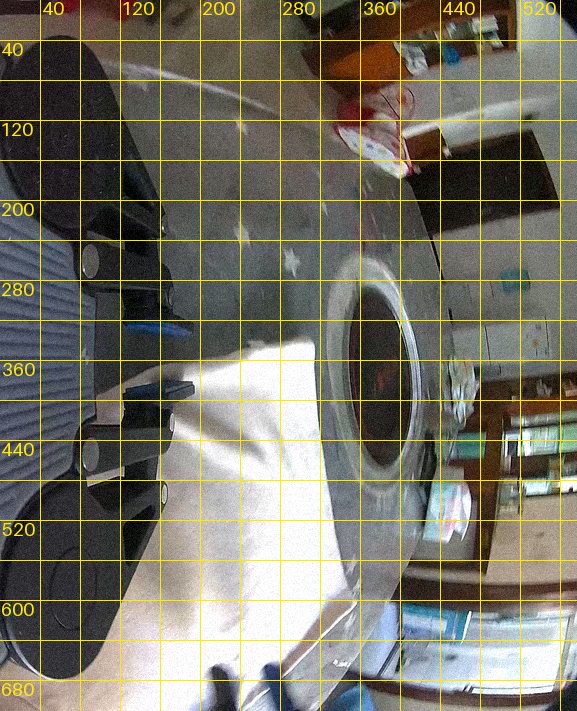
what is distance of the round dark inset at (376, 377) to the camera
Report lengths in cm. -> 39.5 cm
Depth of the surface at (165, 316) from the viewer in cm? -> 10.8 cm
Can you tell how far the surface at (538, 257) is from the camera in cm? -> 284.3 cm
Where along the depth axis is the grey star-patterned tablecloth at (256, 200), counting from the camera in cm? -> 25.3 cm
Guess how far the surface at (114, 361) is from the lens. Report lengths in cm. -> 15.3 cm
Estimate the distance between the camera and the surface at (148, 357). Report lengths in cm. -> 16.9 cm
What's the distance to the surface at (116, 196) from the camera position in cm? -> 6.3 cm
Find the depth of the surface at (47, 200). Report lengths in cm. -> 4.3 cm
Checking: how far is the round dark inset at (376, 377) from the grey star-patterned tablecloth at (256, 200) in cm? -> 25.6 cm
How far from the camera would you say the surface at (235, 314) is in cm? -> 22.0 cm
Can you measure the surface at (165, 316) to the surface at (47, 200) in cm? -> 6.6 cm
